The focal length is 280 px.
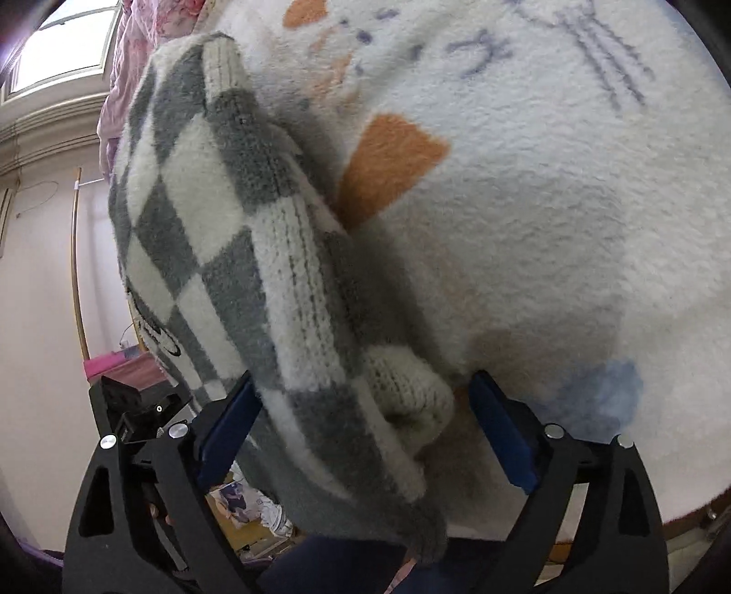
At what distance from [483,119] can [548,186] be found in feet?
0.094

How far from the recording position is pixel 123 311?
5.058ft

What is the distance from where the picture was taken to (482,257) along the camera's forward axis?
0.083 metres

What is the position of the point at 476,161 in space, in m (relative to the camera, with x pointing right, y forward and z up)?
(0.034, 0.076, 0.040)

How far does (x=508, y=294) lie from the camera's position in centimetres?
8.0

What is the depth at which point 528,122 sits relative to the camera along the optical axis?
6.0cm

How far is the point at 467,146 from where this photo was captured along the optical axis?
0.251 ft

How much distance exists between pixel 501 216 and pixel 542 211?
0.043 feet

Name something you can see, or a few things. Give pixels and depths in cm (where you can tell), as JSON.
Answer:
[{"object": "blanket", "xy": [548, 228], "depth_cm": 6.6}, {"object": "ribbed cuff", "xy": [406, 389]}]

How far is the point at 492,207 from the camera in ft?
0.251

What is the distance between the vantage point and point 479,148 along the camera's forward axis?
0.074 m

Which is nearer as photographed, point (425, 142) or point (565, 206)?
point (565, 206)

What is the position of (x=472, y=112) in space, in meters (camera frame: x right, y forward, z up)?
(0.034, 0.071, 0.057)

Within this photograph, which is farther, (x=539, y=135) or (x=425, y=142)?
(x=425, y=142)

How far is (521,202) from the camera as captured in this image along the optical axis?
0.070 metres
